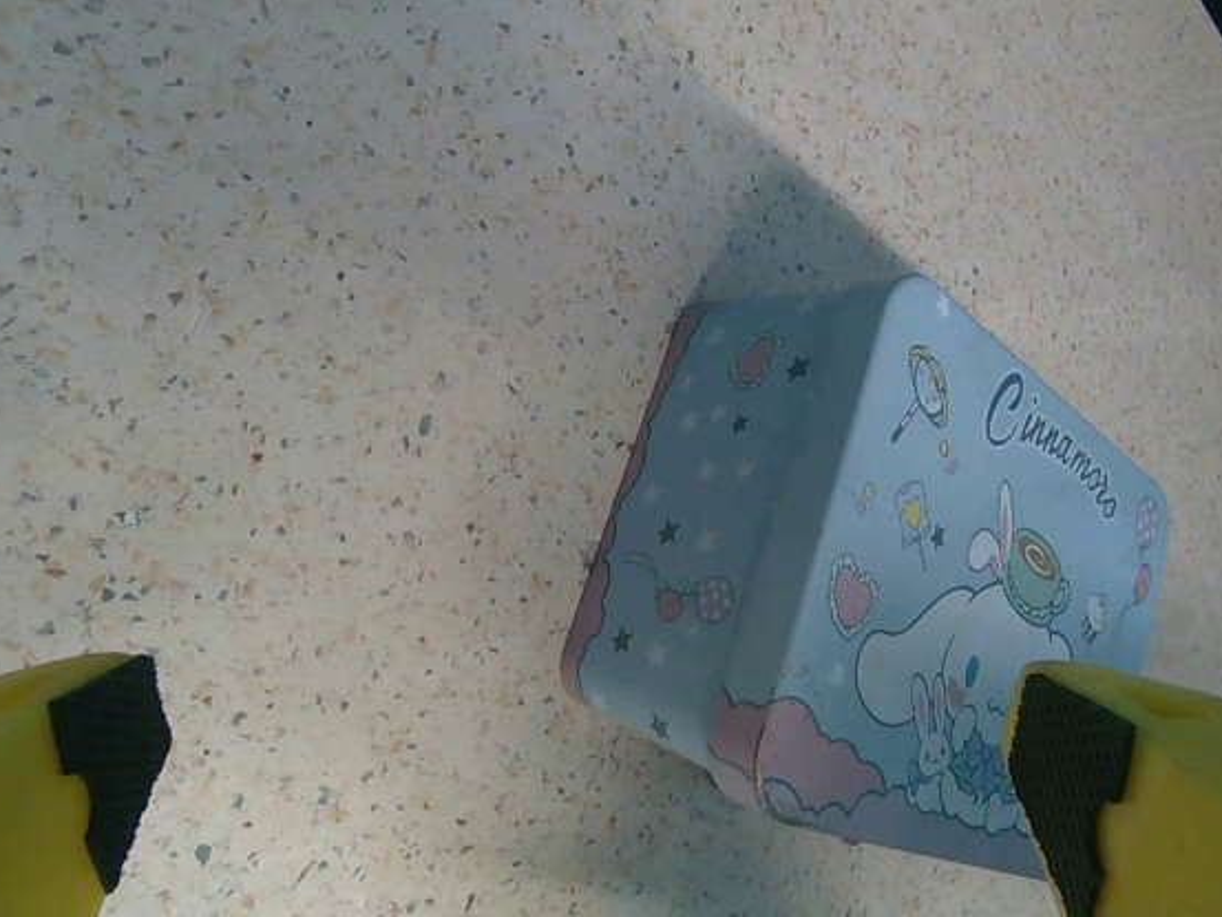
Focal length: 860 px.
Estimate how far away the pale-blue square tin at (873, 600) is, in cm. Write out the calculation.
True size ≈ 12.8 cm
Endpoints: (796, 825), (971, 317)
Apparent size = √((971 - 796)² + (825 - 317)²) = 537 px
Depth = focal length · true size / apparent size = 860 · 12.8 / 537 = 20.5 cm
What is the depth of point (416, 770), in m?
0.213
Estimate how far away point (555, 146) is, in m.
0.236
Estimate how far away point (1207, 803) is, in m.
0.065
